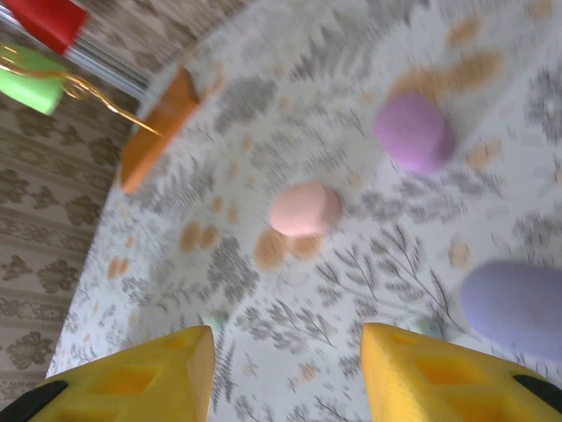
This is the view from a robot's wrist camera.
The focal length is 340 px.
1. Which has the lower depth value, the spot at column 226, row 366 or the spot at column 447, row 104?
spot at column 447, row 104
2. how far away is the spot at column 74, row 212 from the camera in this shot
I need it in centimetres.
71.7
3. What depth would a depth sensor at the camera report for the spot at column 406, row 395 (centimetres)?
6.2
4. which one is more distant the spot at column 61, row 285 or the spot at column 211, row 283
spot at column 61, row 285
